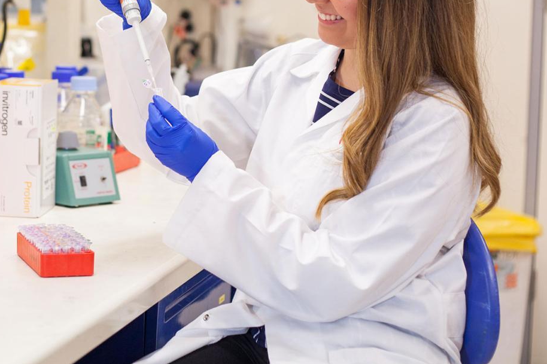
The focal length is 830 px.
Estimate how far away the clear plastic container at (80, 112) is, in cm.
216.6
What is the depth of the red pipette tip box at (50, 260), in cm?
136.7
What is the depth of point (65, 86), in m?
2.160
